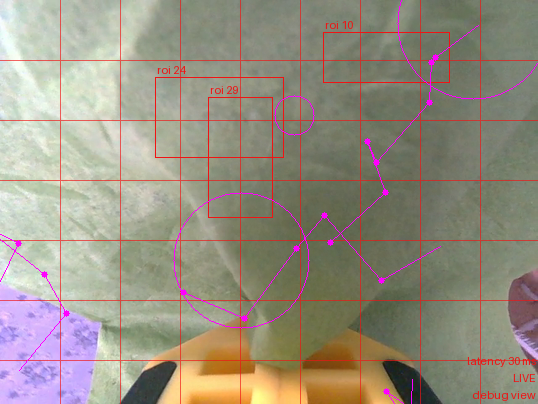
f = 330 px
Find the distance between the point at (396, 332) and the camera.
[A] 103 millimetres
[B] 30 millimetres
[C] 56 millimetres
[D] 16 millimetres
[A] 103 millimetres
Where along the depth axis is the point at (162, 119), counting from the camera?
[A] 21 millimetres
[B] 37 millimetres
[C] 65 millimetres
[C] 65 millimetres
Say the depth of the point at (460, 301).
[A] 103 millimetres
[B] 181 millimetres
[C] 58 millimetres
[A] 103 millimetres
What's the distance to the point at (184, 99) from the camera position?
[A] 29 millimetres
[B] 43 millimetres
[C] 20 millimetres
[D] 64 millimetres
[D] 64 millimetres
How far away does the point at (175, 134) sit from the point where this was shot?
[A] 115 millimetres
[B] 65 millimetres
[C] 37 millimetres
[B] 65 millimetres
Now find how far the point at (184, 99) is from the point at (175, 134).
7 millimetres
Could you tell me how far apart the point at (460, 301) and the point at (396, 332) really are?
22 millimetres
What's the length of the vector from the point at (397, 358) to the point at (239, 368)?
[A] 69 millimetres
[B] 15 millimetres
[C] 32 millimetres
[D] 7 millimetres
[C] 32 millimetres
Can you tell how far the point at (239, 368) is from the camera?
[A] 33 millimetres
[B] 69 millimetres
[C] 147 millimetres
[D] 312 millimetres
[B] 69 millimetres
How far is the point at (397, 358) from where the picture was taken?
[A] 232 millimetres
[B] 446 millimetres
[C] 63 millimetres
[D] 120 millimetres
[C] 63 millimetres
